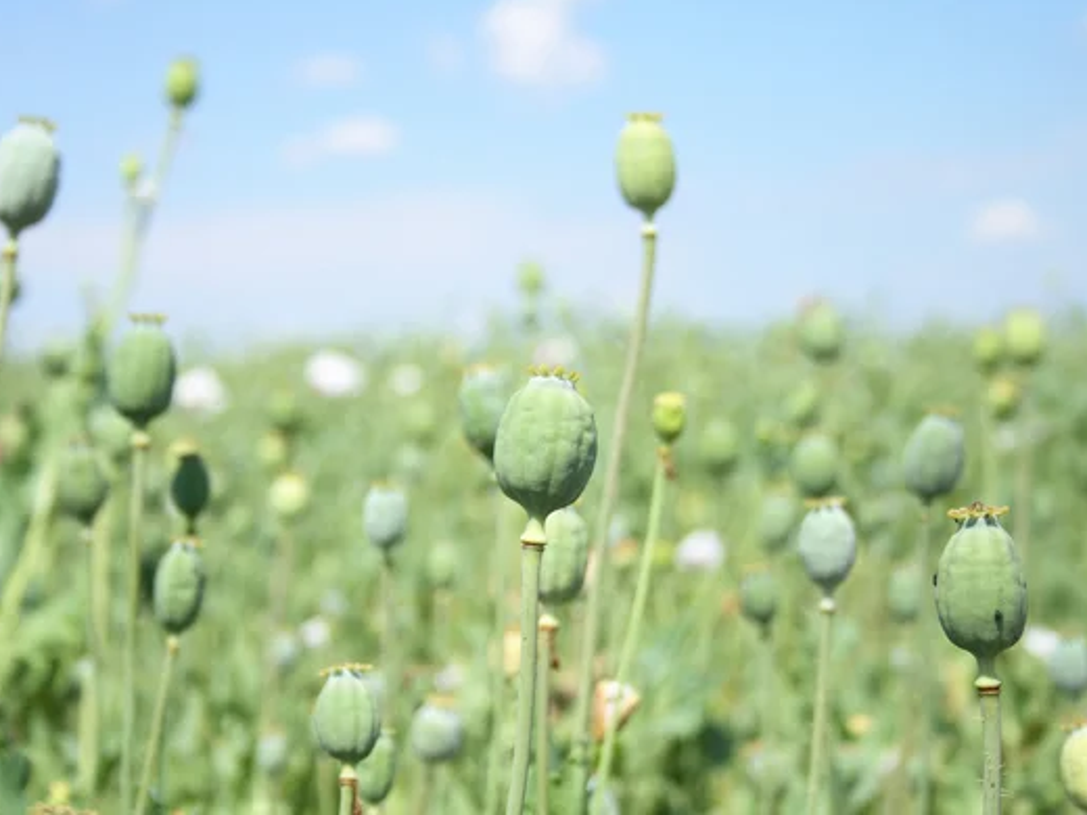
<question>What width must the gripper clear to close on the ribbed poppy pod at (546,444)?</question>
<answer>3.4 centimetres</answer>
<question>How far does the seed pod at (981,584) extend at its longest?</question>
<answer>5.3 centimetres</answer>
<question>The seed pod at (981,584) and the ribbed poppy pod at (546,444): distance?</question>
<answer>15.7 centimetres</answer>
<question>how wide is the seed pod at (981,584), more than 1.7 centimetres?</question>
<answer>yes</answer>
